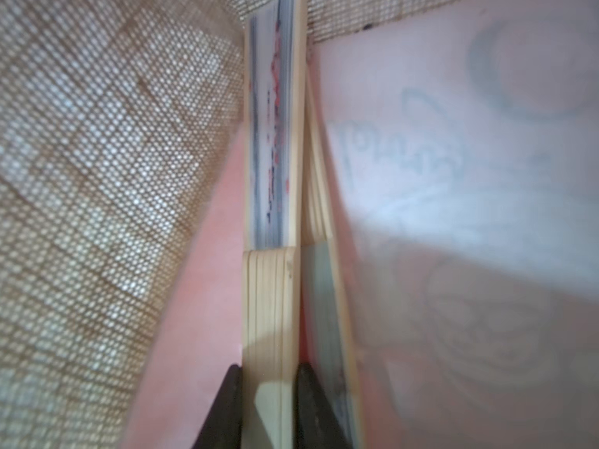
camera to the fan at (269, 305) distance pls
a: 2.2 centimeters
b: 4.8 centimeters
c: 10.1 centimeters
c
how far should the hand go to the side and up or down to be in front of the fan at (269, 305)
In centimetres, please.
left: 0.1 centimeters, up: 1.6 centimeters
